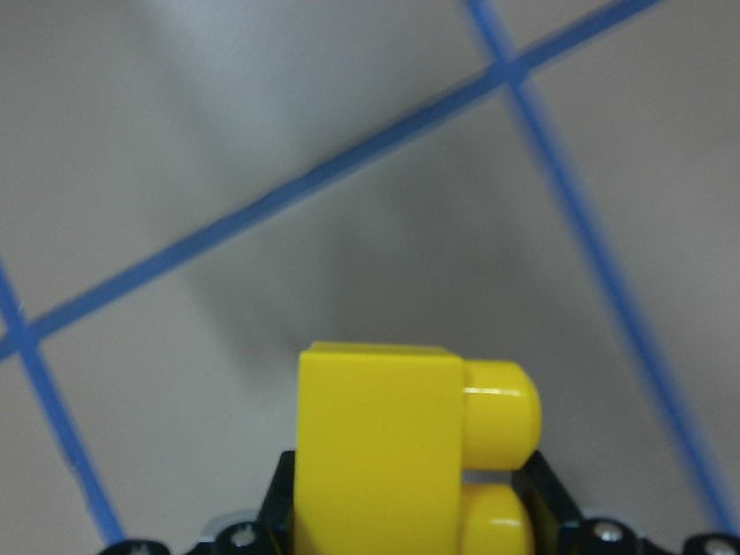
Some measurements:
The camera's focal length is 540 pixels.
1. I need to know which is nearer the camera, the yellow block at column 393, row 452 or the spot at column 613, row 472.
the yellow block at column 393, row 452
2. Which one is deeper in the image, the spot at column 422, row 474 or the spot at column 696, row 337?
the spot at column 696, row 337
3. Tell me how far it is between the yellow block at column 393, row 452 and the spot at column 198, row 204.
16.3 centimeters
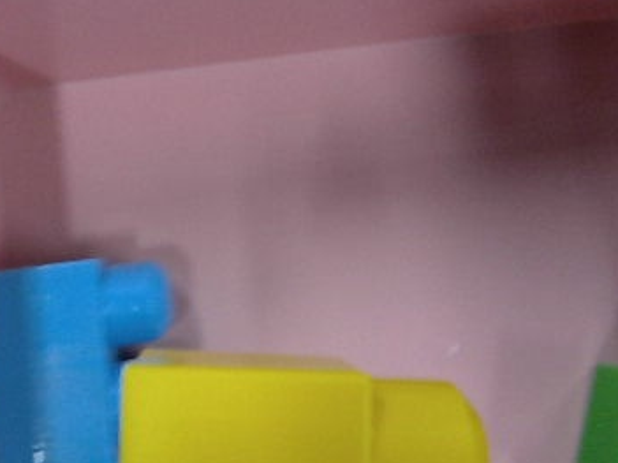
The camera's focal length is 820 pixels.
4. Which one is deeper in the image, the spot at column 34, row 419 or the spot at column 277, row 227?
the spot at column 277, row 227
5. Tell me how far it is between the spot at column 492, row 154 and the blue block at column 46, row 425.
18.1 centimeters
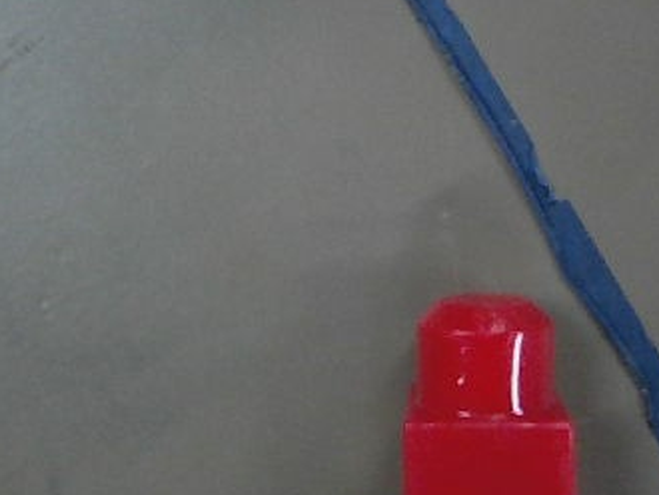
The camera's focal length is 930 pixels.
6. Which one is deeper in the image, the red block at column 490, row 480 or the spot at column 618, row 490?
the spot at column 618, row 490
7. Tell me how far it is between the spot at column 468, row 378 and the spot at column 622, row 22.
7.9 centimeters
